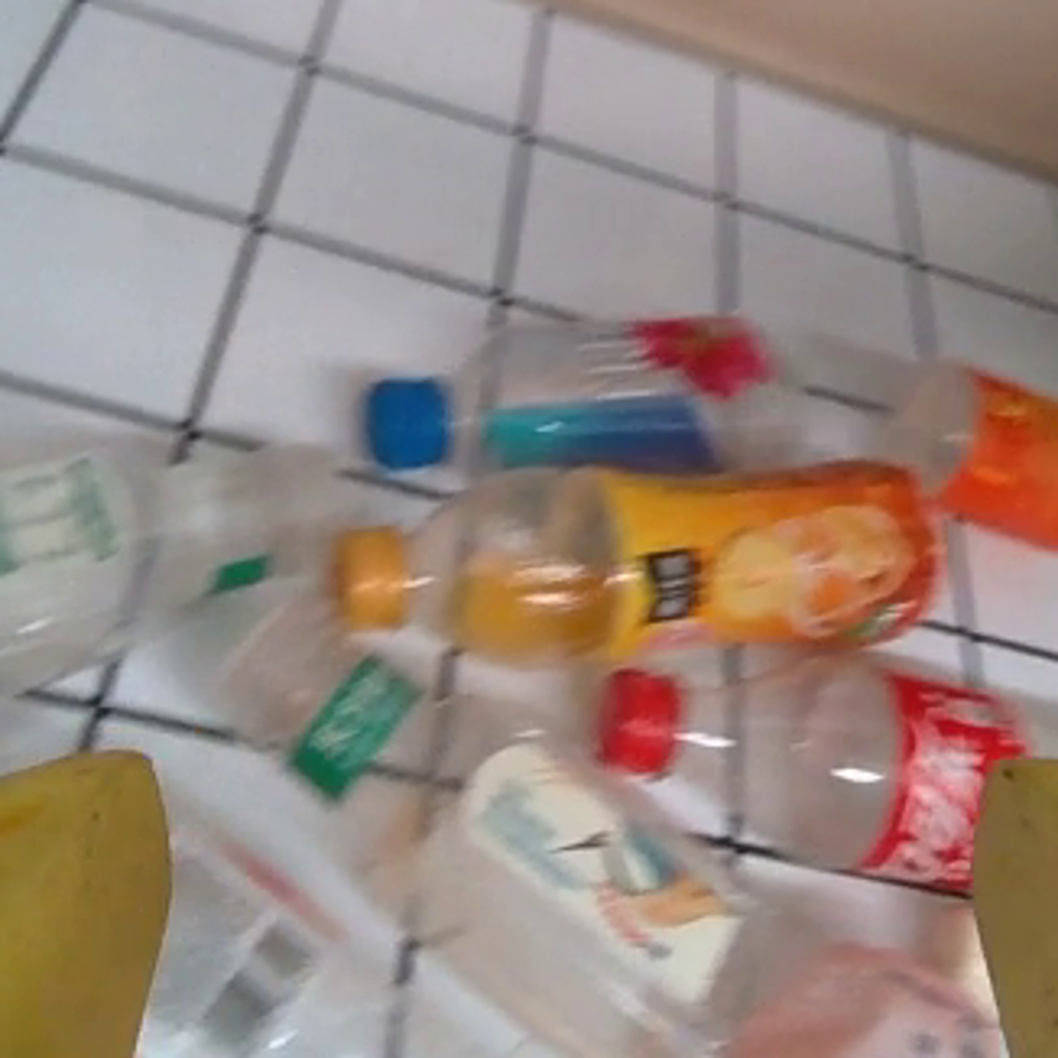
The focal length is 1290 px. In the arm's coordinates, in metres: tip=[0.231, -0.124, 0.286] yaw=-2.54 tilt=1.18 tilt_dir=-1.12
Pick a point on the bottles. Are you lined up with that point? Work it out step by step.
Bottles: at (640, 556)
Spot straight below the gripper: below the image
Gap right in the image ≈ 0.108 m
Gap up in the image ≈ 0.166 m
Image right, in the arm's axes = (cos(yaw), sin(yaw)) = (cos(-2.54), sin(-2.54)) = (-0.824, -0.566)
Image up, in the arm's axes = (-sin(yaw), cos(yaw)) = (0.566, -0.824)
Move = gap right × image right + gap up × image up = 0.108 × (-0.824, -0.566) + 0.166 × (0.566, -0.824) = (0.005, -0.198) m
New position = tip + move = (0.231, -0.124) + (0.005, -0.198) = (0.236, -0.322) m
Length of the move = √(0.005² + (-0.198)²) = 0.198 m
Lined up (within 0.02 m)? 0.198 ≥ 0.02, so no
